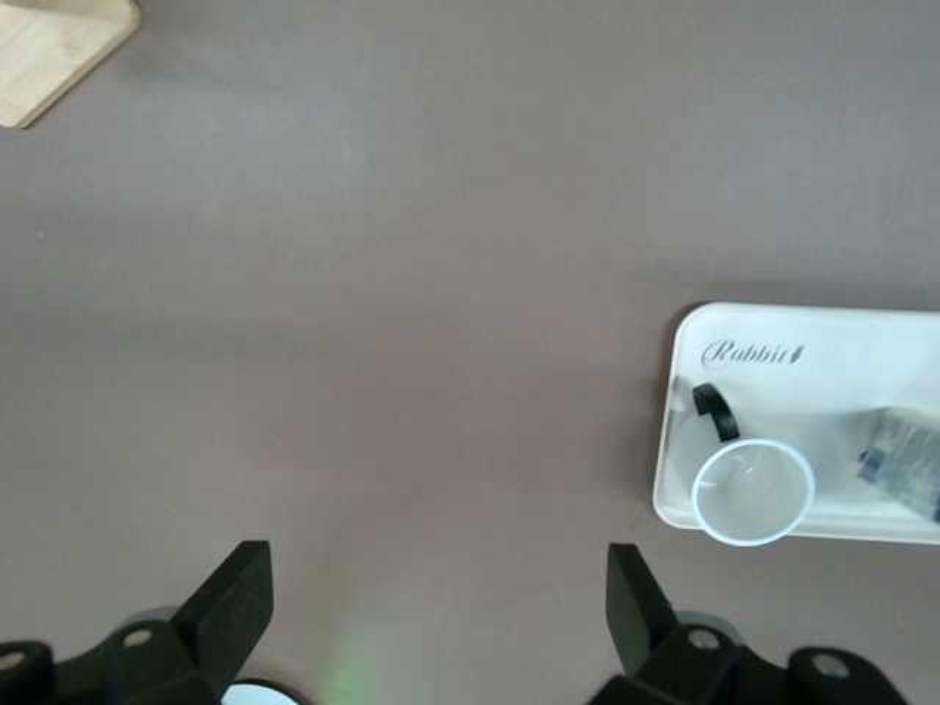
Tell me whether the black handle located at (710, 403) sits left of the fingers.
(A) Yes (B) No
B
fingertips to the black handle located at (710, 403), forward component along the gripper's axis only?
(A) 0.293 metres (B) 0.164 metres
A
